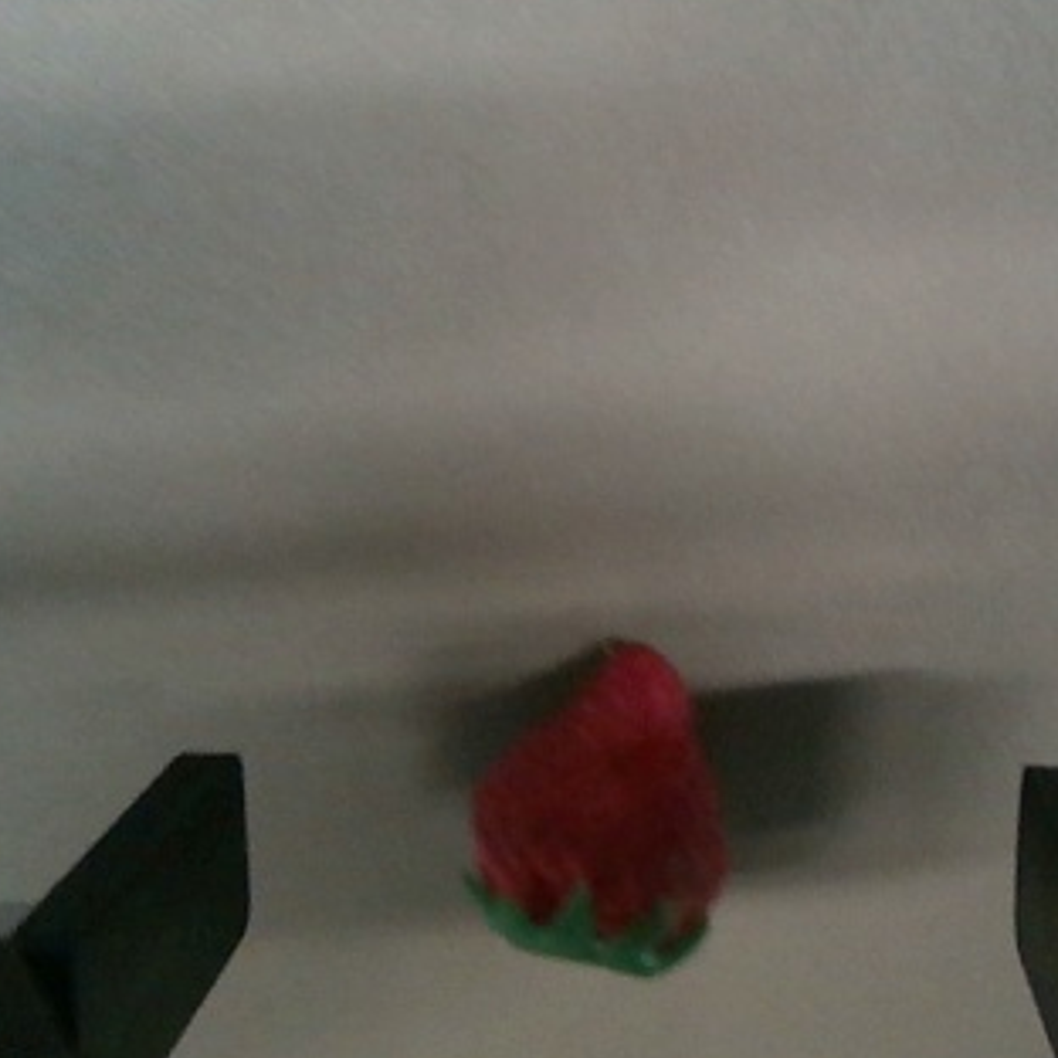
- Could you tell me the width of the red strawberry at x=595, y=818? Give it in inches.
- about 1.2 inches
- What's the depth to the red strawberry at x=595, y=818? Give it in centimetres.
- about 15.2 centimetres
